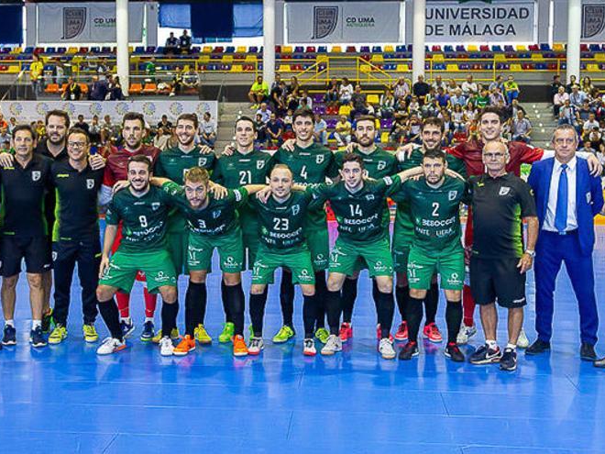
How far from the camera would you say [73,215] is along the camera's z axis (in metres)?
6.30

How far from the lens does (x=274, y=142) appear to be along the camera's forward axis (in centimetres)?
2067

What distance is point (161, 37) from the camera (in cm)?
3045

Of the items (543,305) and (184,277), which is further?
(184,277)

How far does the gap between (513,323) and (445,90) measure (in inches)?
715

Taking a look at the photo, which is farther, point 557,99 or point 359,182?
point 557,99

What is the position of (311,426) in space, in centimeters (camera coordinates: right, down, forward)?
(5, 116, 450)

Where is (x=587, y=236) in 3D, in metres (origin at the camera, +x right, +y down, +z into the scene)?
(2.21, 0.07, 6.00)

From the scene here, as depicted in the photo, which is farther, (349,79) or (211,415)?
(349,79)

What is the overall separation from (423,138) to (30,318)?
13.4 ft

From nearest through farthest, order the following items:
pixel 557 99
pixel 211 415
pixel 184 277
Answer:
pixel 211 415 < pixel 184 277 < pixel 557 99

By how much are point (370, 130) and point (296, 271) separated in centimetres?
131

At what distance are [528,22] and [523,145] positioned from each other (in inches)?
956

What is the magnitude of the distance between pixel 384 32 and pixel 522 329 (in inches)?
940

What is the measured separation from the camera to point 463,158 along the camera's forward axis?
21.4ft

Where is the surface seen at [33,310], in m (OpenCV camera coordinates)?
(-2.24, 0.69, 6.42)

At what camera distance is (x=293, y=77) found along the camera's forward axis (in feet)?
79.3

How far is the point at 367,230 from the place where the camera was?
614 centimetres

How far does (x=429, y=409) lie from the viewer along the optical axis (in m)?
4.80

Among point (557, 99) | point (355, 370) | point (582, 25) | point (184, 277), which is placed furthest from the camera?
point (582, 25)

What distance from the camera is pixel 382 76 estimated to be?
26613 mm

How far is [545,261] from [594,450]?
87.1 inches

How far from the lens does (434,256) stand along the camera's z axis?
19.5 ft
